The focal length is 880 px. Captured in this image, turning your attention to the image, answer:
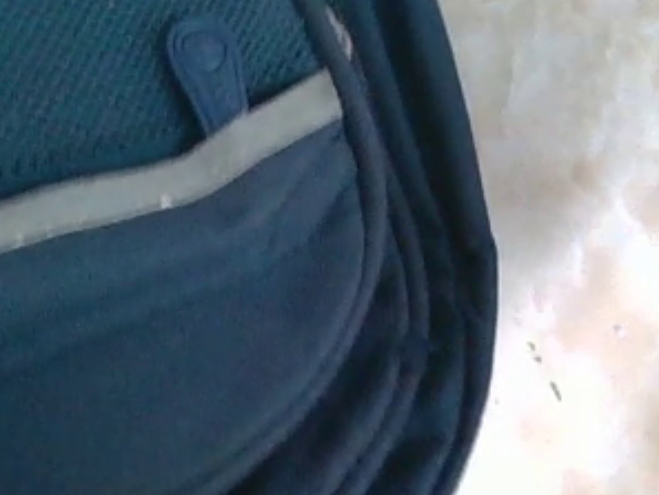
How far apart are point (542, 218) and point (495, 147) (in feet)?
0.093

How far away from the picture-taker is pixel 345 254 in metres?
0.168

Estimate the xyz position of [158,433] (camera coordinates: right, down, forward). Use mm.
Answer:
(-28, 30, 139)

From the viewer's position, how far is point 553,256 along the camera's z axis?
29.4cm

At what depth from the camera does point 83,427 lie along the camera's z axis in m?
0.133

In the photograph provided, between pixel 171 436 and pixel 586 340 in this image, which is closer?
pixel 171 436

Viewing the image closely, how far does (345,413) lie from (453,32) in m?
0.181

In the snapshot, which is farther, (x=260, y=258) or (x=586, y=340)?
(x=586, y=340)

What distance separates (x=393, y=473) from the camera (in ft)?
0.557

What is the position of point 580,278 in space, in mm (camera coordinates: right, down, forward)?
(85, 11, 297)

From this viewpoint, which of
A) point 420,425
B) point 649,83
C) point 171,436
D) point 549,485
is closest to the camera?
point 171,436

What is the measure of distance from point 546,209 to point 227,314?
17.6 cm

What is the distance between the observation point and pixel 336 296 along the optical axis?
0.164m

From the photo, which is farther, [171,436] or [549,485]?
[549,485]

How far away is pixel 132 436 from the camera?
0.137 meters

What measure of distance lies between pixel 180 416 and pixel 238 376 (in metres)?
0.013

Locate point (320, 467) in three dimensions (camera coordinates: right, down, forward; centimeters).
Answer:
(-0.2, 4.0, 15.6)

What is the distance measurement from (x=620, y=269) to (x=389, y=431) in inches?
6.63

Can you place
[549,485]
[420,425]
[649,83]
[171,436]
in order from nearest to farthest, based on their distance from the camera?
[171,436] < [420,425] < [549,485] < [649,83]

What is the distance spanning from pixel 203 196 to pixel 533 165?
0.583 feet

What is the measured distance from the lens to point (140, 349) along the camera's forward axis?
14.2cm

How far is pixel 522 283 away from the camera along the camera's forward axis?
0.283 meters

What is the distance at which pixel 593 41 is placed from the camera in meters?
0.344
